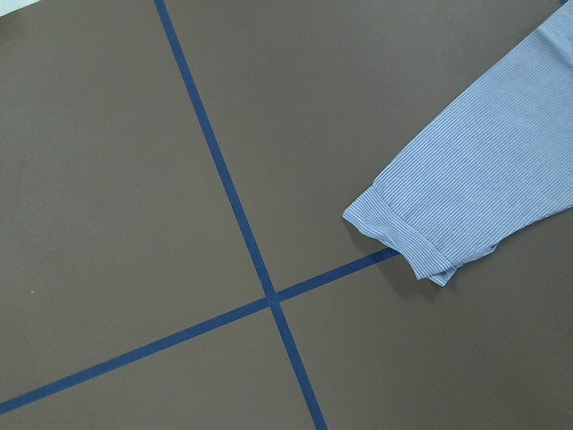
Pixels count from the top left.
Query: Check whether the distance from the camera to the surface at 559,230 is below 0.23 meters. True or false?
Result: False
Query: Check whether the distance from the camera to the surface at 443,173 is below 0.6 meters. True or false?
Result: True
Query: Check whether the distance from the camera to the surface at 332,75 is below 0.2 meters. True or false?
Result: False
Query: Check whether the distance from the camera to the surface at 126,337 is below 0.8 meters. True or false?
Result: True
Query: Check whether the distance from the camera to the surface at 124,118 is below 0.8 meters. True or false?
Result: True
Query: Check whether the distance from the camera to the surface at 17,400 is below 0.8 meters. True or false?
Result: True
